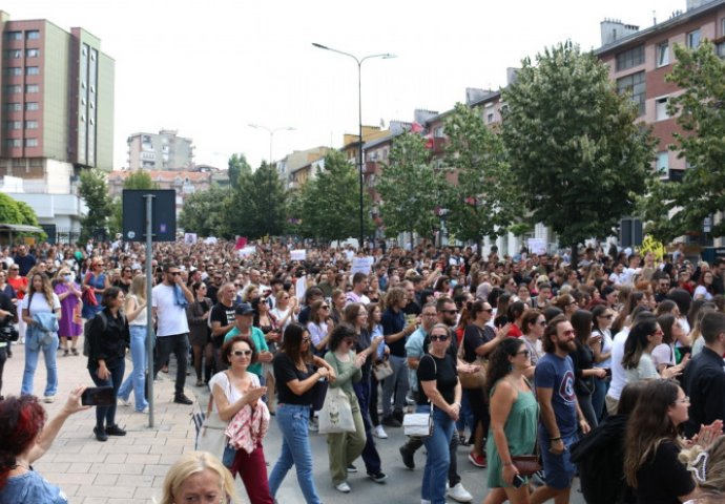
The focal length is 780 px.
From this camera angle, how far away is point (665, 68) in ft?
119

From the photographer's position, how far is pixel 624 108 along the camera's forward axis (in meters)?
26.5

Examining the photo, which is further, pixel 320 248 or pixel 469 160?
pixel 320 248

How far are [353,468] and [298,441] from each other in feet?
6.13

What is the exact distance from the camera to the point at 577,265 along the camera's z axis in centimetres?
2558

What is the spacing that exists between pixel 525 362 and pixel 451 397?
1.08m

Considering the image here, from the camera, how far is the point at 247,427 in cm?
559

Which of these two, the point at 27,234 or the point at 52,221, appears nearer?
the point at 27,234

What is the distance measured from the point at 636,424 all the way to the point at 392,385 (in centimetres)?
593

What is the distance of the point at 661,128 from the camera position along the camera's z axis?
36.2 metres

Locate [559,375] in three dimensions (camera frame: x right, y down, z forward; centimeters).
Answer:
(151, 94, 595)

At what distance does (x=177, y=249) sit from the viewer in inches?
1959

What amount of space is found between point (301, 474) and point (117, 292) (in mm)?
3712

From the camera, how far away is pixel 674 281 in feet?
51.5

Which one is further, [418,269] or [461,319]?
[418,269]

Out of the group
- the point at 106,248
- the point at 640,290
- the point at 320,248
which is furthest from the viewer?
the point at 320,248

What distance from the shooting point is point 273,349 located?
35.6 ft

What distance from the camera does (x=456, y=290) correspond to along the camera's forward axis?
11.8 m

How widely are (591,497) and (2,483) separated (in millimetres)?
3078

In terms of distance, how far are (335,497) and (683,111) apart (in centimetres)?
1944

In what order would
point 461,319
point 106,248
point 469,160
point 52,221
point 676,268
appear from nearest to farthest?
point 461,319 → point 676,268 → point 469,160 → point 106,248 → point 52,221

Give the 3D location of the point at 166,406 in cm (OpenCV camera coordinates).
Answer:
(-264, 208, 1046)

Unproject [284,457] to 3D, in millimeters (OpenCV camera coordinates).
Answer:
(-648, 1700, 6438)
